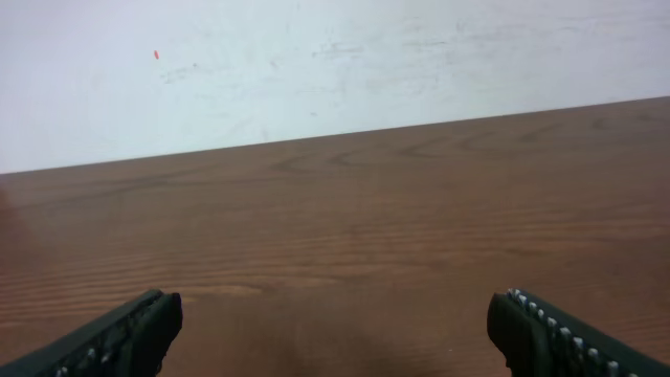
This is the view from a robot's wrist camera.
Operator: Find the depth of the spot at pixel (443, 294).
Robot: 29.8 centimetres.
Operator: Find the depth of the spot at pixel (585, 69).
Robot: 60.7 centimetres.
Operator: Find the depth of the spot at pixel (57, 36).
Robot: 50.3 centimetres.
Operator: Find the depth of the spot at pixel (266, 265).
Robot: 34.7 centimetres.
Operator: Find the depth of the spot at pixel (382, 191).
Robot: 44.8 centimetres.
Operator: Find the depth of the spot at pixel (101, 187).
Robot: 52.1 centimetres.
